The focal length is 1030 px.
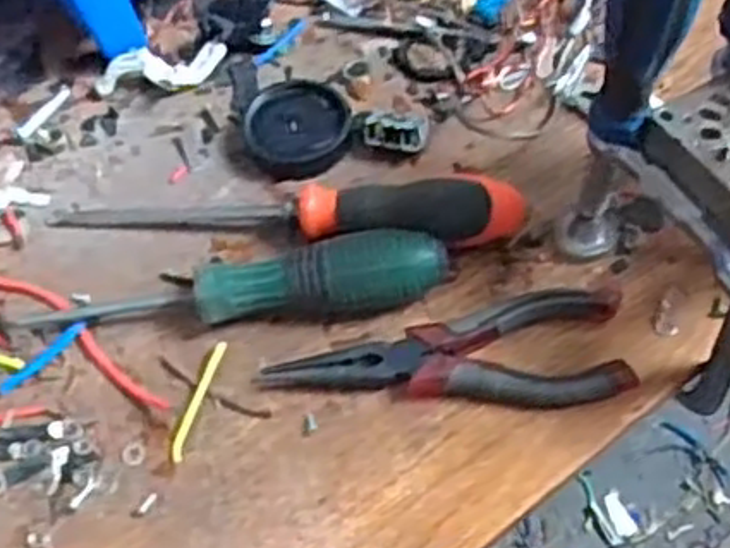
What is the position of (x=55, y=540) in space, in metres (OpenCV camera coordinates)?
(-0.124, 0.109, 0.434)

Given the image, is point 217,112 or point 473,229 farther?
point 217,112

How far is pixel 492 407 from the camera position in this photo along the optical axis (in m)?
0.44

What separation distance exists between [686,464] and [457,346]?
31.86 inches

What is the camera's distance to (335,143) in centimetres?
52.0

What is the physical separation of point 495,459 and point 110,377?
0.570ft

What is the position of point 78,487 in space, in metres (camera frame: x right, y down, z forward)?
(-0.118, 0.089, 0.445)

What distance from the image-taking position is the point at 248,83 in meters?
0.56

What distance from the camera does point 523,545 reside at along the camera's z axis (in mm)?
1121

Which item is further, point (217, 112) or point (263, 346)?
point (217, 112)

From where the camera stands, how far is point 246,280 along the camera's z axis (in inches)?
18.14

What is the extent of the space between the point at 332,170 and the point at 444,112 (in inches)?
2.58

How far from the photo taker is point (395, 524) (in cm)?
42.1

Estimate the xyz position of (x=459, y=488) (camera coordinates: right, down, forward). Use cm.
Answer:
(4.0, 8.9, 42.4)

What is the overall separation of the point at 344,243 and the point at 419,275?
36mm

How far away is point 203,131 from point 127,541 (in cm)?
21.4

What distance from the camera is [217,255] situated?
503mm

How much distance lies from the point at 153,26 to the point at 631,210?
0.919 ft

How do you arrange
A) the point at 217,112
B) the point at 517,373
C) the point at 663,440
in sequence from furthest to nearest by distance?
1. the point at 663,440
2. the point at 217,112
3. the point at 517,373

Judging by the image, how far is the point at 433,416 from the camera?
1.456ft

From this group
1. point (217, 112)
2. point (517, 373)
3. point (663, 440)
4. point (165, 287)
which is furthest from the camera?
point (663, 440)

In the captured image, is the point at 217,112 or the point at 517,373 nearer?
the point at 517,373

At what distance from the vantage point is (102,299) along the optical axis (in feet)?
1.61
